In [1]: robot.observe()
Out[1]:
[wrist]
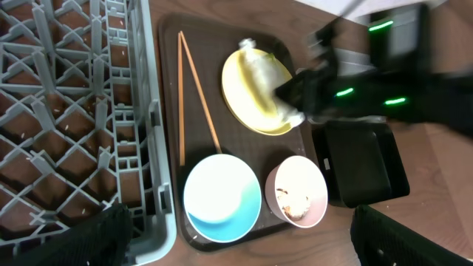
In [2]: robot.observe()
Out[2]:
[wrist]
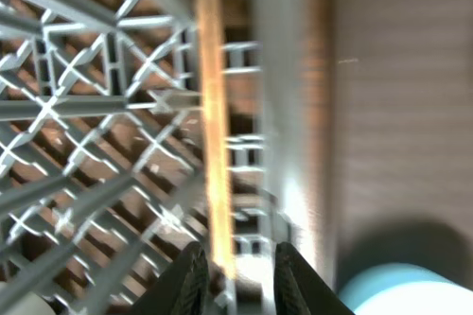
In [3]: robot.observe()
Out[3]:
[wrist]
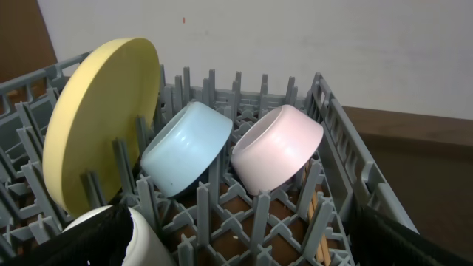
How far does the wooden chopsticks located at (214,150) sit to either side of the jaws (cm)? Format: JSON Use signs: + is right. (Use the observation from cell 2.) {"right_cm": -1.3}
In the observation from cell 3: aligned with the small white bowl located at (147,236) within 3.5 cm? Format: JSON {"estimate": false}
